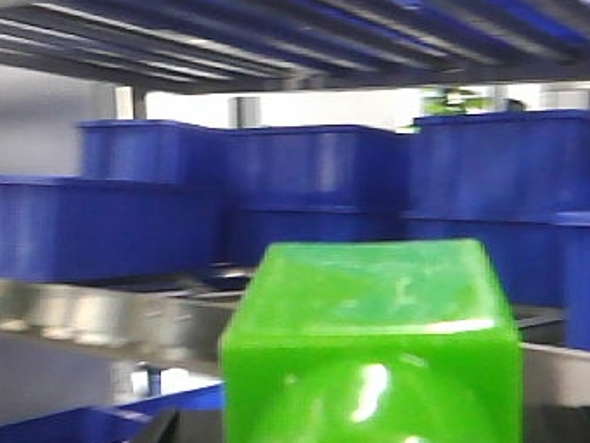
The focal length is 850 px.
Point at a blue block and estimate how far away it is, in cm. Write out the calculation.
Pixel: (526, 163)
Endpoints: (538, 111), (538, 217)
Span in pixels = 217 - 111 = 106 px
True span: about 16.3 cm
Distance = focal length * true span / span in pixels = 850 * 16.3 / 106 = 130.7 cm
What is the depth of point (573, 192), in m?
1.33
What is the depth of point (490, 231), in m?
1.32
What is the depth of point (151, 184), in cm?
154.4
